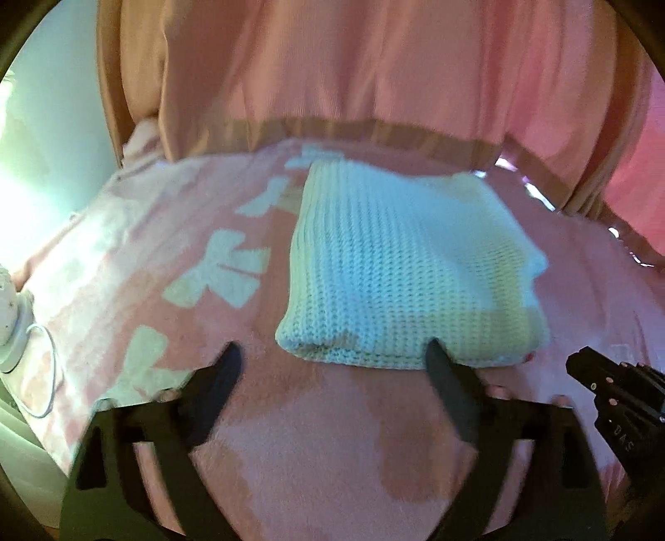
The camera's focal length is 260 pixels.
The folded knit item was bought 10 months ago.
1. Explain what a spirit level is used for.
A spirit level is used to check whether a surface is perfectly horizontal or vertical.
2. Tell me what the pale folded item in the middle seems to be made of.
Chunky knitted yarn
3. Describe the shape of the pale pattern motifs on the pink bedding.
They are shaped like bows, with loops and trailing ends.
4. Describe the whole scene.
A pale, folded knit item lies on pink bedding with a lighter printed pattern. Pink curtains hang behind it, and bright light comes in from the left. Dark gripper fingers reach in from the bottom, and another black mechanical part is visible at the right.
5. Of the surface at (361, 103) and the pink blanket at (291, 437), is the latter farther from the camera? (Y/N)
N.
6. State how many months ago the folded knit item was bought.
The folded knit item was bought 10 months ago.
